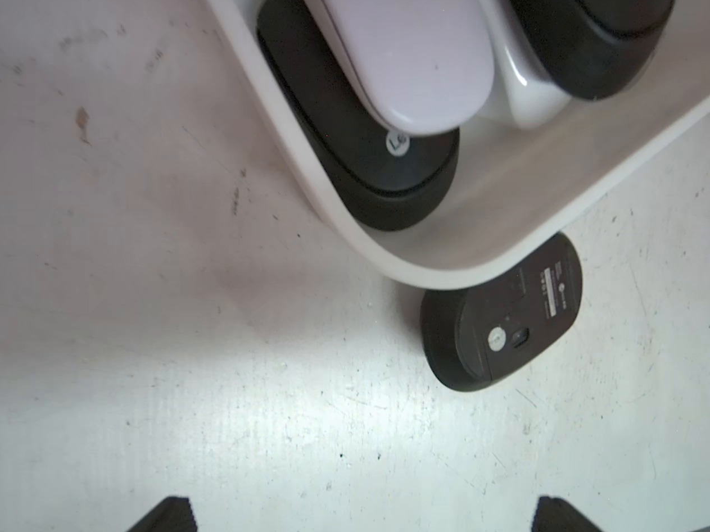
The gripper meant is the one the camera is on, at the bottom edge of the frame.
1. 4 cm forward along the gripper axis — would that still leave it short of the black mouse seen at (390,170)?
Yep.
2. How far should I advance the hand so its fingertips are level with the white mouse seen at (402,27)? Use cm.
8.2
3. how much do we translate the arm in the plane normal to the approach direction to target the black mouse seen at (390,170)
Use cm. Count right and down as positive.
[1.1, -6.7]
